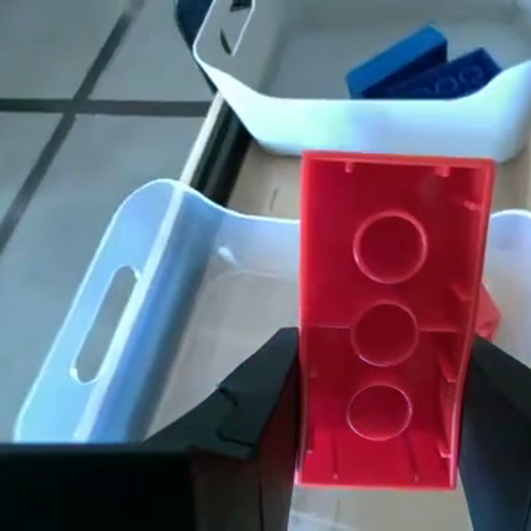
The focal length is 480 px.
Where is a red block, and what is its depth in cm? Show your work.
Position in the image: (396, 208)
Edges: (383, 487), (399, 157)
Size in pixels = sqrt((399 - 383)**2 + (487 - 157)**2) = 330 px
Actual size ~ 6.2 cm
Distance = focal length * actual size / size in pixels = 480 * 6.2 / 330 = 9.0 cm
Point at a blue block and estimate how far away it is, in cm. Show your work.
Position in the image: (419, 52)
Edges: (348, 87), (445, 39)
Size in pixels = sqrt((445 - 348)**2 + (87 - 39)**2) = 108 px
Actual size ~ 6.2 cm
Distance = focal length * actual size / size in pixels = 480 * 6.2 / 108 = 27.6 cm
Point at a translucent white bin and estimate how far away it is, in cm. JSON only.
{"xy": [307, 39], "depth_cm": 34.7}
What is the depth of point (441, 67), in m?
0.279
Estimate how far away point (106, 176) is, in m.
1.545
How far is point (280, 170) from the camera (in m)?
0.306
